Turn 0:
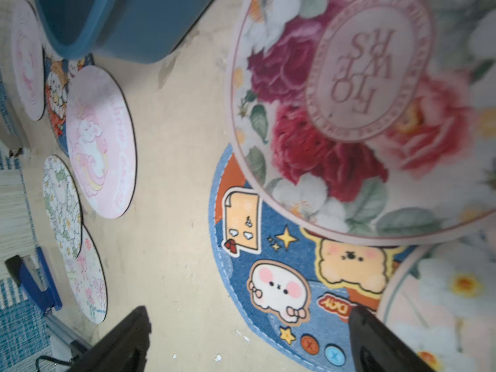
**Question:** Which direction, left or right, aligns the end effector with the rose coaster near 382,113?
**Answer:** Right.

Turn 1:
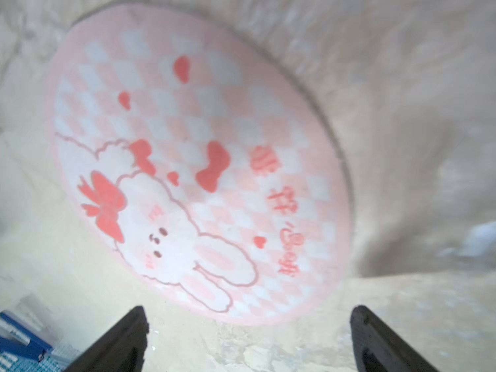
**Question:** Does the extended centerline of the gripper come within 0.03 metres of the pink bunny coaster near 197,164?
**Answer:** No.

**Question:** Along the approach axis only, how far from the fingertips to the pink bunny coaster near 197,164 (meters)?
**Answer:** 0.039 metres.

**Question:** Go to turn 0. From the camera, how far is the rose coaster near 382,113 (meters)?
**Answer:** 0.117 metres.

